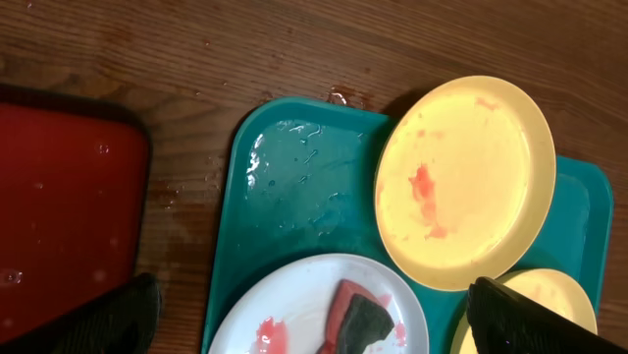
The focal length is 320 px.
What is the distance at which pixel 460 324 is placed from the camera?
31.0 centimetres

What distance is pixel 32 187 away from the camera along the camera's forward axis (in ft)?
0.667

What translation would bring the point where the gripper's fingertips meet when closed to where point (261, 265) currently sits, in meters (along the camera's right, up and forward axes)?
(-0.042, -0.035, 0.156)

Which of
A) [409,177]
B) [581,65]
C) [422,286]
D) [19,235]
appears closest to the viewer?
[19,235]

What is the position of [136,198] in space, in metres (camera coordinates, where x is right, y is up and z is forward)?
(-0.125, -0.014, 0.222)

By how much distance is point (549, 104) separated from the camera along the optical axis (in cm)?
33.8

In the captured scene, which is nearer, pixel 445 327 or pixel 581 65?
pixel 445 327

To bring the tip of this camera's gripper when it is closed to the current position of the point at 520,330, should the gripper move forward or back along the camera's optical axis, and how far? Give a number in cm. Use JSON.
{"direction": "back", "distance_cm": 2.3}

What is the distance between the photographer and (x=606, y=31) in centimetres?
35.9

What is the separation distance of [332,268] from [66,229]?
19.3cm

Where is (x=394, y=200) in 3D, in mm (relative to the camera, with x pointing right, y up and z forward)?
(67, -19, 270)

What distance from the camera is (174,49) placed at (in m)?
0.228

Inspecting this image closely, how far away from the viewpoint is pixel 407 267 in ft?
0.888

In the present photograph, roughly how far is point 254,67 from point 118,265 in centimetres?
17.3

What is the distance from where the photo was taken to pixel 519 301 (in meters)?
0.075

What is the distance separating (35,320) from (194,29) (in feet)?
0.735

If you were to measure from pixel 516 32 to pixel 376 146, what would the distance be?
19.9 centimetres

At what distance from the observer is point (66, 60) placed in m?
0.209

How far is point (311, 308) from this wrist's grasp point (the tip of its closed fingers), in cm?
18.3

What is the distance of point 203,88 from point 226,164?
0.059 m

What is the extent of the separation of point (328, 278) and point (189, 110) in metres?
0.171

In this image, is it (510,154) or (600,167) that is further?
(600,167)

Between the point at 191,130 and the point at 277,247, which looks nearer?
the point at 191,130

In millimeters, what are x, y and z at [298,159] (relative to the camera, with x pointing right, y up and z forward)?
(-13, 15, 256)

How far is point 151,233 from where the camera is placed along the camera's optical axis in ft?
0.750

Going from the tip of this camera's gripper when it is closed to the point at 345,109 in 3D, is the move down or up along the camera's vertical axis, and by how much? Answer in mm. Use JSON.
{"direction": "up", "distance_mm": 87}

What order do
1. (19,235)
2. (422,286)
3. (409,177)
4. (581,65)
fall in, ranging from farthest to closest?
(581,65)
(422,286)
(409,177)
(19,235)
